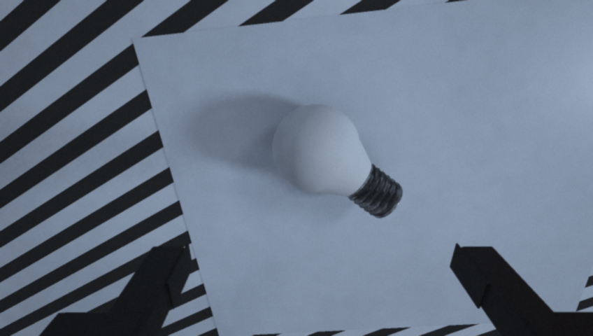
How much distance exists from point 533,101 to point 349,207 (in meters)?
0.131

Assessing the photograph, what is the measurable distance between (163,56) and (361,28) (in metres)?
0.116

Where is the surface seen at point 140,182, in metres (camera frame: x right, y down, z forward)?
(-0.111, 0.010, 0.208)

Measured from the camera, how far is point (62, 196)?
21.4cm

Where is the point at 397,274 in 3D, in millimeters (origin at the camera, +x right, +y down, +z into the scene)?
(81, 85, 234)

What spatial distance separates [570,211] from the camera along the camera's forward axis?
20.8 cm

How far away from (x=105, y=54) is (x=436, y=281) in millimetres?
283

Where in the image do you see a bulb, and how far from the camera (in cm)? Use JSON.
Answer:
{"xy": [331, 159], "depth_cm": 14.5}

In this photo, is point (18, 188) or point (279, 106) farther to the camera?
point (18, 188)

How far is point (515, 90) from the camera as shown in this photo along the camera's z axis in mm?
176

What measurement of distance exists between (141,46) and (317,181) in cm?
13.0

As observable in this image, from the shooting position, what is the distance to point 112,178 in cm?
20.7

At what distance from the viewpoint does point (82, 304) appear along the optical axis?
0.257 metres

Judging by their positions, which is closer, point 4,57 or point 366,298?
point 4,57

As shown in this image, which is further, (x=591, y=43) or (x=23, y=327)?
(x=23, y=327)

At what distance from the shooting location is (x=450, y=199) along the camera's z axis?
0.206 m

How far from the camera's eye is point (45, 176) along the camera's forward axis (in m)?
0.208

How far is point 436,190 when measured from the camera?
20.4 cm
